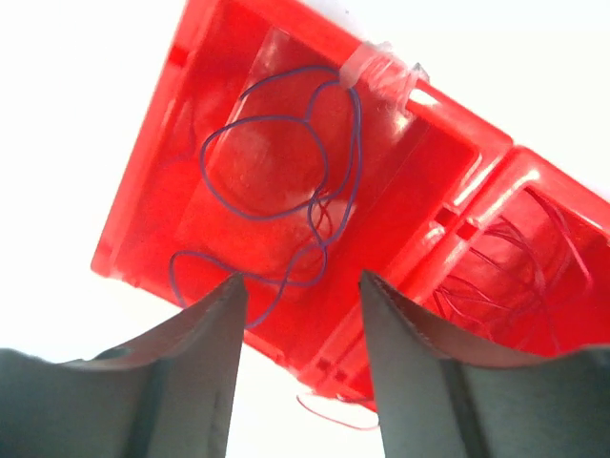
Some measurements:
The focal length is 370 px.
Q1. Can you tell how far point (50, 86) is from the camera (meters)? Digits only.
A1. 0.219

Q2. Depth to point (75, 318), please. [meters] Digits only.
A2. 0.289

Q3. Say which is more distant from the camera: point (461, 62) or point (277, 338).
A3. point (277, 338)

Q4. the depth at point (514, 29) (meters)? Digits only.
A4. 0.180

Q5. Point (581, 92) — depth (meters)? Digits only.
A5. 0.186

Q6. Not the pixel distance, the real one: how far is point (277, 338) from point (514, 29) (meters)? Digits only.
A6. 0.204

